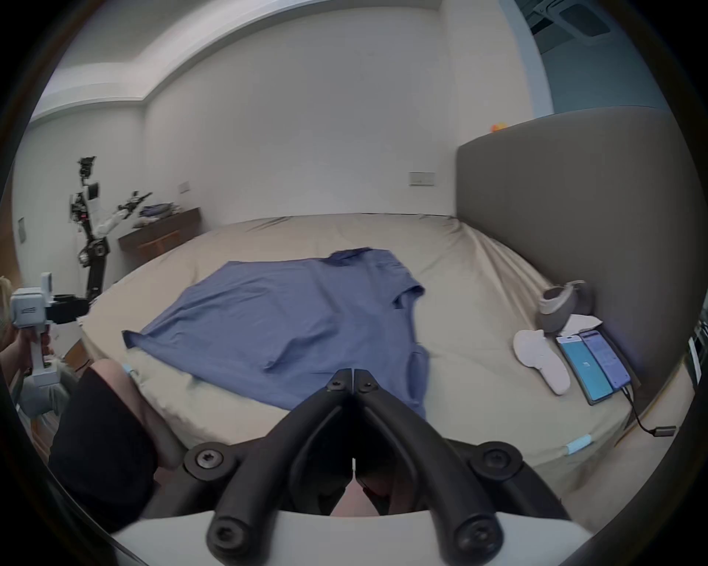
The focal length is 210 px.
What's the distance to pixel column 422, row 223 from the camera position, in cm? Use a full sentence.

Pixel column 422, row 223 appears at a camera distance of 111.8 centimeters.

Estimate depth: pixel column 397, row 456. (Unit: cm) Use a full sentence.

The estimated depth of pixel column 397, row 456 from the camera is 5.2 centimeters.

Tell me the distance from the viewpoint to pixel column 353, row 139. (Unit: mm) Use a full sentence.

The distance from the camera to pixel column 353, row 139 is 1225 millimeters.

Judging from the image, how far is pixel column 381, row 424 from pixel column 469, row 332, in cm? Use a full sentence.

The distance from pixel column 381, row 424 to pixel column 469, row 332 is 33.9 centimeters.

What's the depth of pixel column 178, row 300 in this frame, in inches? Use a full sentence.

Seen from the camera, pixel column 178, row 300 lies at a depth of 19.4 inches.

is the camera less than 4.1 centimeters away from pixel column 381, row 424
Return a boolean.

False

